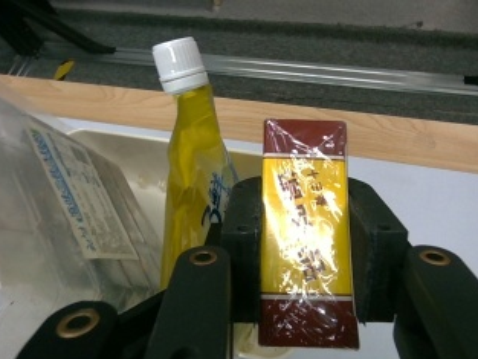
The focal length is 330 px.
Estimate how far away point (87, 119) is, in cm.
42.6
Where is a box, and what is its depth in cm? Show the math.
Location: (306, 252)
Endpoints: (308, 119), (308, 347)
Size in pixels = 347 - 119 = 228 px
True size ≈ 6.4 cm
Distance = focal length · true size / size in pixels = 330 · 6.4 / 228 = 9.3 cm
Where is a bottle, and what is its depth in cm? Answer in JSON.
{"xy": [194, 176], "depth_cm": 13.3}
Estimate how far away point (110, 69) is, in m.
1.324
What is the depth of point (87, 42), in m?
1.289
